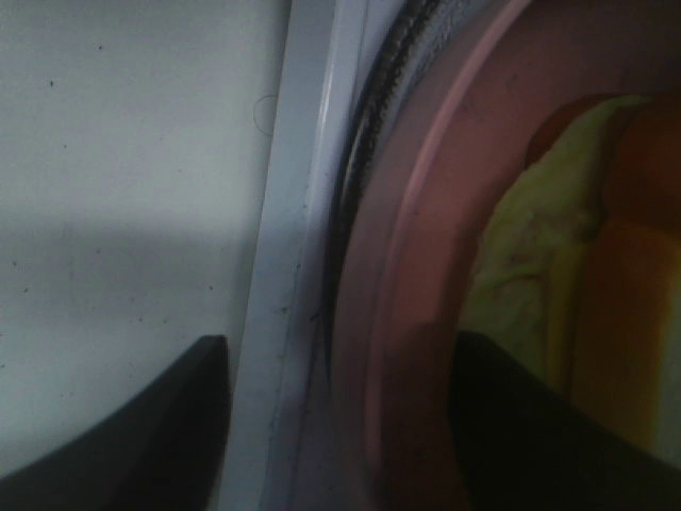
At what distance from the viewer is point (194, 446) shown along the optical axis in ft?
0.30

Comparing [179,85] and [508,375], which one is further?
[179,85]

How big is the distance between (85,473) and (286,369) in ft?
0.23

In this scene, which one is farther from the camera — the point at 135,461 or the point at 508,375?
the point at 508,375

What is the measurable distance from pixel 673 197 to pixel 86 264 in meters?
0.15

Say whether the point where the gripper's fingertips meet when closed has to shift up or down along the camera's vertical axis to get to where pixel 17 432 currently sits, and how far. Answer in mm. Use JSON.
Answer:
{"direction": "down", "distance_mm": 26}

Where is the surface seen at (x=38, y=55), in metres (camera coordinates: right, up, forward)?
(-0.080, 0.047, 0.142)

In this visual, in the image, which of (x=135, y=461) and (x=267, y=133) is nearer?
(x=135, y=461)

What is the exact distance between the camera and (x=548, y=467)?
0.242ft

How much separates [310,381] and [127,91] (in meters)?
0.10

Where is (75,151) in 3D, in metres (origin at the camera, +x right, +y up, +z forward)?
(-0.074, 0.023, 0.150)

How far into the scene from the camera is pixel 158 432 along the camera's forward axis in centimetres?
7.8

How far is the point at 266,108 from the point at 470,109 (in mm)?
74

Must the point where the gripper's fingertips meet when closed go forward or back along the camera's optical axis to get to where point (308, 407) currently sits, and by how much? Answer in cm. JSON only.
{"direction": "forward", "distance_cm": 1.9}

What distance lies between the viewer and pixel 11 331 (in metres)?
0.15

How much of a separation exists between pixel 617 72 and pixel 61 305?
6.56 inches

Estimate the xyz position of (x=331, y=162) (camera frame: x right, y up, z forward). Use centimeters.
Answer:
(-0.2, 1.8, 13.3)

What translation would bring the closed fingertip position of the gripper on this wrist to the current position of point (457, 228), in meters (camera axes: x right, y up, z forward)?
(0.028, 0.033, 0.009)

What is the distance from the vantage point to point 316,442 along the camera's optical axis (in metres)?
0.14

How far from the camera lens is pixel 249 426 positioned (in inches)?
5.67

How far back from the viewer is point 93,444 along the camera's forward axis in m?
0.07

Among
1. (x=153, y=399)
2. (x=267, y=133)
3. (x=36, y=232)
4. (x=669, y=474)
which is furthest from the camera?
(x=267, y=133)

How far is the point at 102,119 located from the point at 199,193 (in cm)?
3.4

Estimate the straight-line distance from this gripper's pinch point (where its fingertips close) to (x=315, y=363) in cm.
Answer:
1.9

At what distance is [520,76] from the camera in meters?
0.13

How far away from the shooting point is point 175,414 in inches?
3.29

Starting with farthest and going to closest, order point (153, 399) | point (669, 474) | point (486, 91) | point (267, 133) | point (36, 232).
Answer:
1. point (267, 133)
2. point (36, 232)
3. point (486, 91)
4. point (153, 399)
5. point (669, 474)
